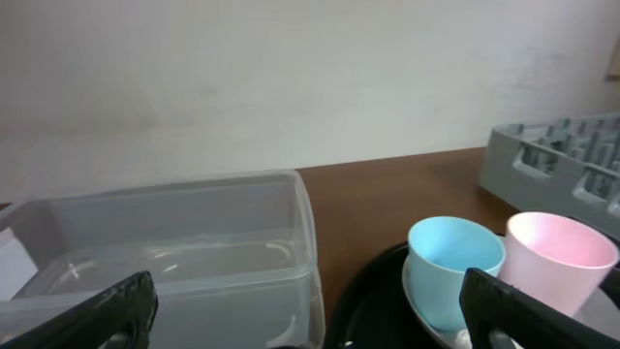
whats the distance gripper tips -> the pink cup at (537,269)
A: 52.4 cm B: 25.7 cm
B
Find the left/right offset of the blue cup at (455,245) relative to the tips of the gripper.
A: left 14.4 cm B: right 14.4 cm
B
